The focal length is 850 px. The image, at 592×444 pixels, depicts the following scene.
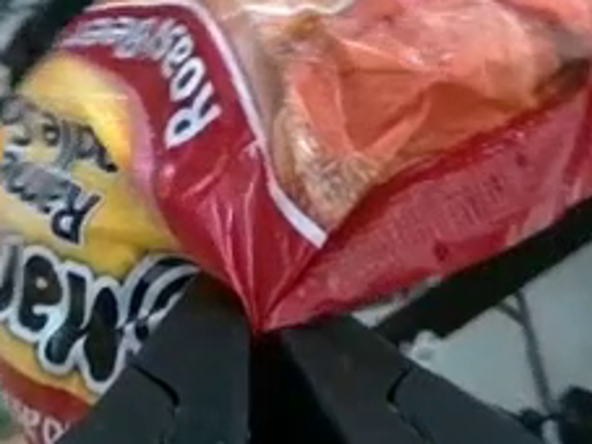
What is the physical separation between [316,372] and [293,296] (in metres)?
0.018

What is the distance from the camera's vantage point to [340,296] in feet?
0.323

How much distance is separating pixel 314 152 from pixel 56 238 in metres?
0.041

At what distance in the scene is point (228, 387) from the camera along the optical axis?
72mm

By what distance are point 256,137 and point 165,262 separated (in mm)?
19

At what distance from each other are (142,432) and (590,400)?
2.791 ft

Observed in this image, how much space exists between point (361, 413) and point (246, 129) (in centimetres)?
4.5

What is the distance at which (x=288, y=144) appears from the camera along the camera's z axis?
100mm

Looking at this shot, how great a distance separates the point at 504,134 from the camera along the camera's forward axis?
0.344ft

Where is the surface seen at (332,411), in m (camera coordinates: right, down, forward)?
(0.002, 0.015, 0.070)

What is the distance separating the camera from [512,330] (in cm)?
307.6

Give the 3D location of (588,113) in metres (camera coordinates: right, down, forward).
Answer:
(0.035, -0.014, 0.109)

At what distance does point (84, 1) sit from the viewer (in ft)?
0.786

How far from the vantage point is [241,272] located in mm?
94

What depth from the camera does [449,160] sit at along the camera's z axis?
0.102 m

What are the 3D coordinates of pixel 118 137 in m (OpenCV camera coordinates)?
(-0.025, -0.012, 0.115)

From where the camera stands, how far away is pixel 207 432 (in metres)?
0.064
